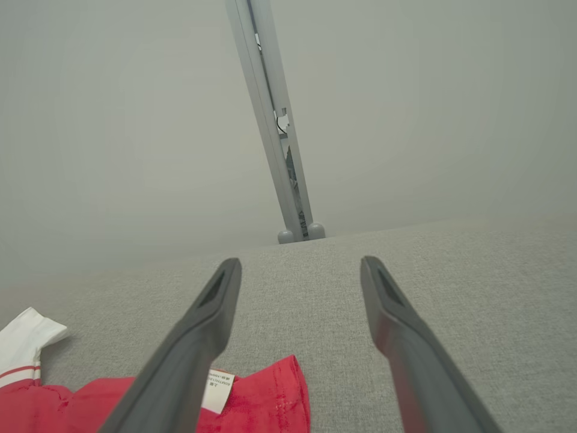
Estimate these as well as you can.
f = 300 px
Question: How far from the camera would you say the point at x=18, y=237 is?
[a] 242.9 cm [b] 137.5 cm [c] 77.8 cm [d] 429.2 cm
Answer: c

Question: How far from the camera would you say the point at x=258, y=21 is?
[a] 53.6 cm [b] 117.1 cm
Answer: a

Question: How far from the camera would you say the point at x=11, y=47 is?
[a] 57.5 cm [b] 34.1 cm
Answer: a

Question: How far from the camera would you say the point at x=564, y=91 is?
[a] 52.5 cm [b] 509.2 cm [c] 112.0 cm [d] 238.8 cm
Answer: a

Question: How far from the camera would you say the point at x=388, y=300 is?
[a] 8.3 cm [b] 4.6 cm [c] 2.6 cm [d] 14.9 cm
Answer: a

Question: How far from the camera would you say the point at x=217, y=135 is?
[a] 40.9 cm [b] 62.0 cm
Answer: b

